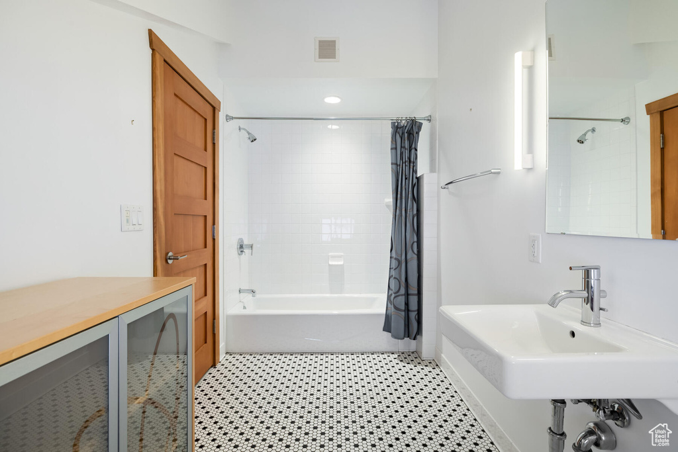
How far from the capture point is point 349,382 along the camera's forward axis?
2209 millimetres

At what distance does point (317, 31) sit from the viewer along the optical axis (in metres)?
2.47

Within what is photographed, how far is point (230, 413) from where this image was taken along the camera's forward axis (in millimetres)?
1867

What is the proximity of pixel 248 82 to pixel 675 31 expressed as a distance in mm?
2417

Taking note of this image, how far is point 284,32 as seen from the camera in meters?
2.46

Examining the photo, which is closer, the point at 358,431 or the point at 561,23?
the point at 561,23

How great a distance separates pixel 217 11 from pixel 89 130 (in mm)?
1479

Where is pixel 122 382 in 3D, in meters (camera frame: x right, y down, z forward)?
(-0.55, 0.40, 0.82)

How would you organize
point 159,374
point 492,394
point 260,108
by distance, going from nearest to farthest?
point 159,374, point 492,394, point 260,108

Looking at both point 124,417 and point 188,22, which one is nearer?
point 124,417

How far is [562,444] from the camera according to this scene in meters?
1.00

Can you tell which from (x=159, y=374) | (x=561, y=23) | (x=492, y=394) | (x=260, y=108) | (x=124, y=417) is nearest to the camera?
(x=124, y=417)

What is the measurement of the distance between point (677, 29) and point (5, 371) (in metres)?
1.57

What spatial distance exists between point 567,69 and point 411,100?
195 centimetres

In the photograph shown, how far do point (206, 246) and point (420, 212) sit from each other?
1674mm

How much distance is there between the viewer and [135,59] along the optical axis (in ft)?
4.94

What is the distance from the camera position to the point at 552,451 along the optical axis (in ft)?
3.31

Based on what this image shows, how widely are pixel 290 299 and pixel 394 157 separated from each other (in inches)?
66.0

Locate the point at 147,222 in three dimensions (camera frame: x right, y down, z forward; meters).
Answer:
(-0.96, -0.02, 1.62)

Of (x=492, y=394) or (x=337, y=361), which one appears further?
(x=337, y=361)

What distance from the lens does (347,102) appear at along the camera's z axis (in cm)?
306

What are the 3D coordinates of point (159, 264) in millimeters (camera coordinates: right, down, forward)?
(-930, 199, 1688)

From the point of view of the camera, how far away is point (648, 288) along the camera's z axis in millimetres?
893
